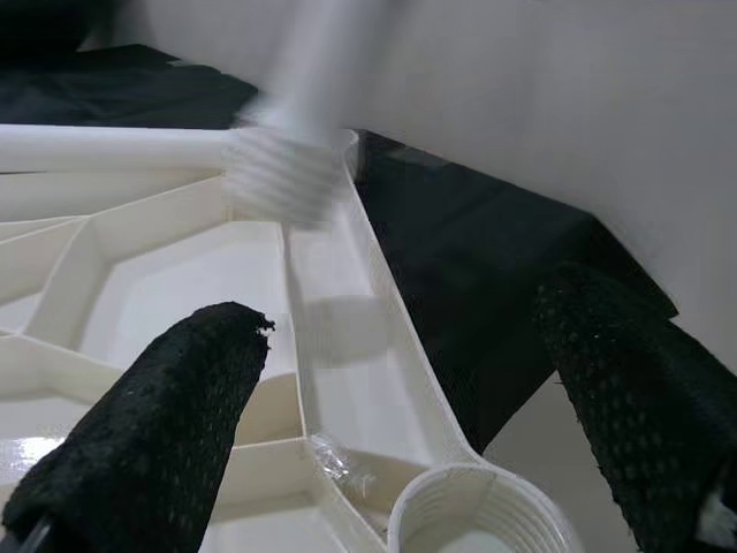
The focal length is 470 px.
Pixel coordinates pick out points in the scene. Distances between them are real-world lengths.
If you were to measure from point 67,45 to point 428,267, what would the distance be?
0.84 metres

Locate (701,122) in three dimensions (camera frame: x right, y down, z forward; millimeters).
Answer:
(251, -116, 358)

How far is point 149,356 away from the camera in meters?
0.07

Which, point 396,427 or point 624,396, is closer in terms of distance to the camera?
point 624,396

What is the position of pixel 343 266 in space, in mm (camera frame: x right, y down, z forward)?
(-18, -6, 305)

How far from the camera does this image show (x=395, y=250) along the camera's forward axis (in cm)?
33.6

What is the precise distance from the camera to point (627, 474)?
0.07 metres

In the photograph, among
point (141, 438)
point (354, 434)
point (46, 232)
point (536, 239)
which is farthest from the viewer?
point (536, 239)

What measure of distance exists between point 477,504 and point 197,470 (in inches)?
4.28

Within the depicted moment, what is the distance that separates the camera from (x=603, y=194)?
1.398ft

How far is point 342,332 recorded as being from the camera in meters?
0.26

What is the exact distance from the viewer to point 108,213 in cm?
30.1

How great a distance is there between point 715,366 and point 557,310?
29 millimetres

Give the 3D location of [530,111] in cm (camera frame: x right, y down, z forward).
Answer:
(15.0, -15.5, 44.6)

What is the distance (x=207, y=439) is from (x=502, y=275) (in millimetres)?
275

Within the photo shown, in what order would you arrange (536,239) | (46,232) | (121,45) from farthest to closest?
(121,45)
(536,239)
(46,232)

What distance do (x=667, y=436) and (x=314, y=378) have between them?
7.19 inches

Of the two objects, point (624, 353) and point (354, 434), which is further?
point (354, 434)

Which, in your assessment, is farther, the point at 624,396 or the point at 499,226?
the point at 499,226

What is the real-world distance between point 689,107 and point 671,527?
39.6 cm

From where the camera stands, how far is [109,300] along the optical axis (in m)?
0.27

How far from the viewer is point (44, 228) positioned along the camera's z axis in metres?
0.28

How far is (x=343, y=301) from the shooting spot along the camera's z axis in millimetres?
278
